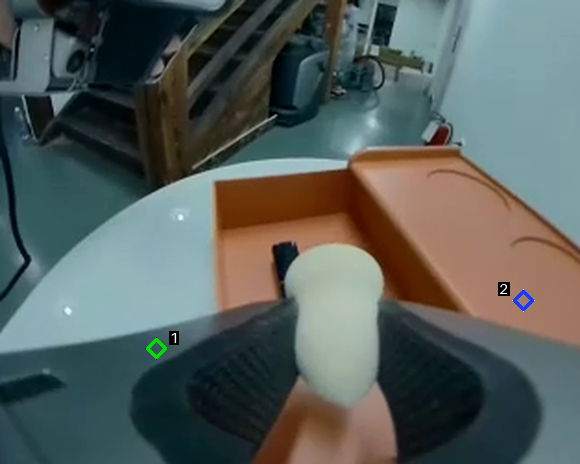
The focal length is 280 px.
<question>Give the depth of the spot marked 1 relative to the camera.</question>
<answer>7.6 cm.</answer>
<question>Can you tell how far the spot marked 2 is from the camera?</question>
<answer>13.7 cm.</answer>
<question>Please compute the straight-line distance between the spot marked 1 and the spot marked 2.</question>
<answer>18.5 cm.</answer>
